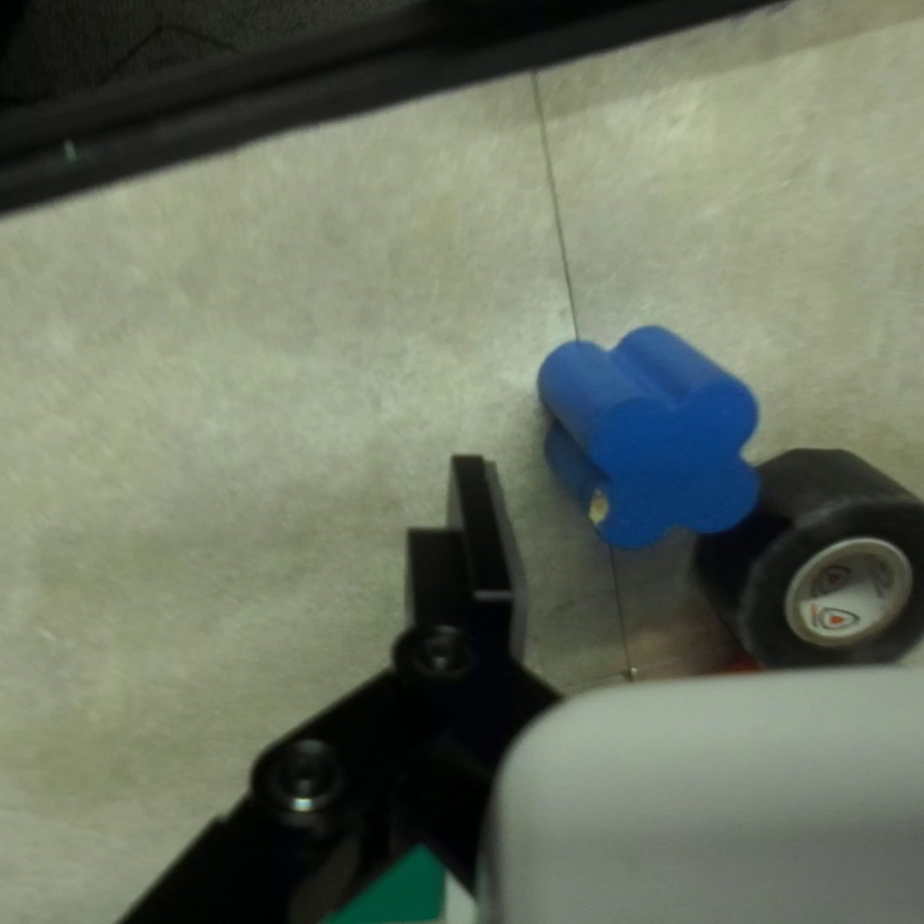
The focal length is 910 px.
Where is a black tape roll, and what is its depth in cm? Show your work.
Position in the image: (848, 564)
Endpoints: (757, 658), (896, 483)
Apparent span = sqrt((896 - 757)^2 + (658 - 483)^2) = 223 px
Actual span ≈ 5.4 cm
Depth = focal length * actual span / apparent span = 910 * 5.4 / 223 = 22.0 cm
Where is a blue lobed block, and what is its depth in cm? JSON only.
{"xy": [660, 444], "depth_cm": 19.3}
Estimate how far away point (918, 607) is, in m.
0.232
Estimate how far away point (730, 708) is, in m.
0.079
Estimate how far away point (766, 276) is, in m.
0.224
